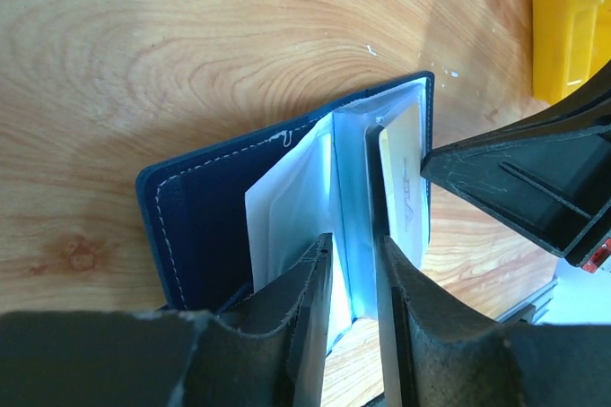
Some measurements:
Question: Please say whether the yellow bin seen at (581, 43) lies to the right of the robot's hand. Answer in JSON.
Answer: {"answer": true}

Question: Robot, how far forward along the approach axis is the yellow bin from your fingertips? (Unit: cm) Answer in JSON.
Answer: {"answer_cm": 17.0}

